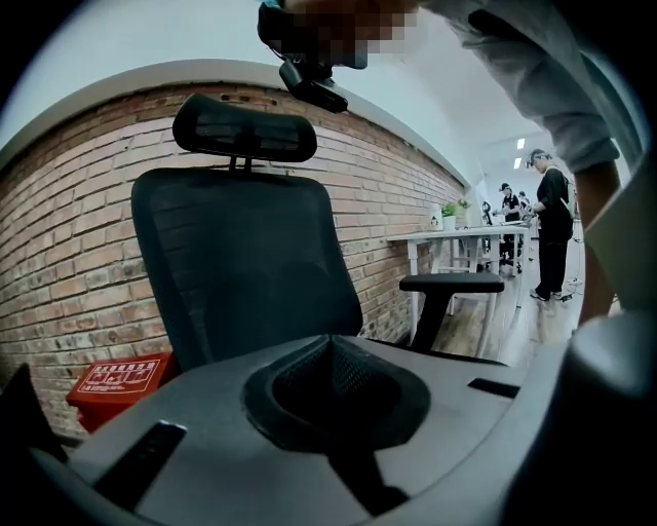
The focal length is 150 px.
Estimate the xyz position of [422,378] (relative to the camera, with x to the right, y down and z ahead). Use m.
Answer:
(0.041, 0.052, 0.052)

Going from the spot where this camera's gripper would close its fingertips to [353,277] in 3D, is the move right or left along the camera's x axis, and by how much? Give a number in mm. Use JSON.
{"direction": "right", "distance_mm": 101}

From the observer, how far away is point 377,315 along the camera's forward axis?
808 millimetres

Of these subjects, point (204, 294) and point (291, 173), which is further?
point (291, 173)

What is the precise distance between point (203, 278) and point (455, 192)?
277.6 centimetres

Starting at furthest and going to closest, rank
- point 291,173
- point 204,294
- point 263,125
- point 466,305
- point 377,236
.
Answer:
point 466,305
point 377,236
point 291,173
point 263,125
point 204,294

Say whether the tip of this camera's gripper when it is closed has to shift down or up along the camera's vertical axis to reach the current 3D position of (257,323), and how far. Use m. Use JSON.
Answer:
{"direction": "down", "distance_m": 0.084}

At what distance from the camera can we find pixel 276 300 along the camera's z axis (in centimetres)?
35.0

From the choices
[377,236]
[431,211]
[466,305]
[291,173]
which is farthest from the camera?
[466,305]

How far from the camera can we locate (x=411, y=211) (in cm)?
98.7

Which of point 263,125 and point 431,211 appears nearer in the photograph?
point 263,125

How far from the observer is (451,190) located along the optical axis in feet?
5.388

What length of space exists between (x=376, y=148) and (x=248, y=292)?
986mm

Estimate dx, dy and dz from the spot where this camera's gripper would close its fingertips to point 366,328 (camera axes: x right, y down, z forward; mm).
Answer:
(188, 299, 658)

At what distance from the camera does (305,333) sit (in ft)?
1.211

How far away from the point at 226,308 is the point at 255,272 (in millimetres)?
101

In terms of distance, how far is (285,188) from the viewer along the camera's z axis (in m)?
0.433

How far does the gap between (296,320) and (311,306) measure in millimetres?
54

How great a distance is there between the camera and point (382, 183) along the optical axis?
80.8 cm

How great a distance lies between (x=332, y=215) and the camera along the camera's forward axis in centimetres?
51.5

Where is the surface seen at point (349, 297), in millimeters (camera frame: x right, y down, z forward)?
(61, 110, 465)

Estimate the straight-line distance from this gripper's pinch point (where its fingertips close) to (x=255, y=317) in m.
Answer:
0.276

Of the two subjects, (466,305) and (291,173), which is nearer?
(291,173)

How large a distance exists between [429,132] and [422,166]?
0.314 meters

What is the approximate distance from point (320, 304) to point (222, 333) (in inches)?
9.74

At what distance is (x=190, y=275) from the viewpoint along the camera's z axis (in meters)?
0.247

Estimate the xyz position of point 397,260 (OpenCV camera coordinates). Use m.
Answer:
(0.413, -0.006, 0.896)
